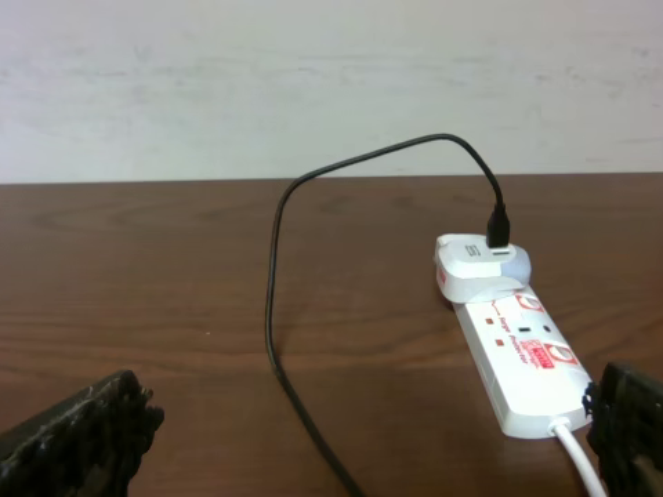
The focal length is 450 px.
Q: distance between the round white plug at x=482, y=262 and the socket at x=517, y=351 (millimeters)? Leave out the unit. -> 72
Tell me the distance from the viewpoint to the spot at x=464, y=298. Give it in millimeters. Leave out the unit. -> 337
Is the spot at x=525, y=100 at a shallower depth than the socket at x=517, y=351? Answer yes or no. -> no
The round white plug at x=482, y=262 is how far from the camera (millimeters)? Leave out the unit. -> 332
